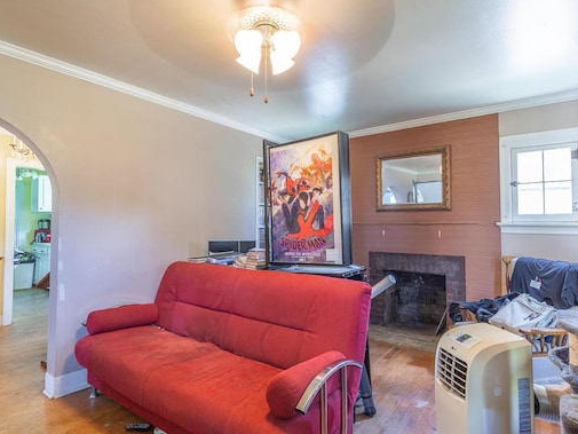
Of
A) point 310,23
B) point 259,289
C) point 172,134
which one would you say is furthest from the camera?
point 172,134

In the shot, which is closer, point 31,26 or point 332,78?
point 31,26

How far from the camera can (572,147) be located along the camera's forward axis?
307 centimetres

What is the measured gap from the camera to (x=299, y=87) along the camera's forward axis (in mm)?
2983

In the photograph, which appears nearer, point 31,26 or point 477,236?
point 31,26

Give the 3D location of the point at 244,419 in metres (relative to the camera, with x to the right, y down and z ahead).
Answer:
(-0.19, 0.89, 1.48)

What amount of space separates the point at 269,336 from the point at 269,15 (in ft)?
6.42

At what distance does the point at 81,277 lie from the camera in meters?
2.70

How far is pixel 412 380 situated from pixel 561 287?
1.47 metres

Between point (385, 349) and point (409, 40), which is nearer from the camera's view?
point (409, 40)

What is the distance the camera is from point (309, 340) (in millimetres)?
2009

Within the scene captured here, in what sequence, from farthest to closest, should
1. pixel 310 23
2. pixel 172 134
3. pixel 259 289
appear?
pixel 172 134
pixel 259 289
pixel 310 23

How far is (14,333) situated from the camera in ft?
13.3

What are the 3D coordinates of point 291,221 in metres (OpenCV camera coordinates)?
(0.02, 0.03, 2.66)

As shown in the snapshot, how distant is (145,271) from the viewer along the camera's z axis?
10.3 feet

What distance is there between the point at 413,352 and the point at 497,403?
222 centimetres

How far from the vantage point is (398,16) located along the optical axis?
6.30 ft

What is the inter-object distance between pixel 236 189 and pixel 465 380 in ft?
10.6

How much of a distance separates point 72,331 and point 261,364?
1.64m

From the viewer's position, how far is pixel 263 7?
5.89 feet

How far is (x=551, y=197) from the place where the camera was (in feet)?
10.5

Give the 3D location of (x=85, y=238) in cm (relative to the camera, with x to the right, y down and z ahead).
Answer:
(-165, 17, 273)

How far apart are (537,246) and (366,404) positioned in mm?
2362
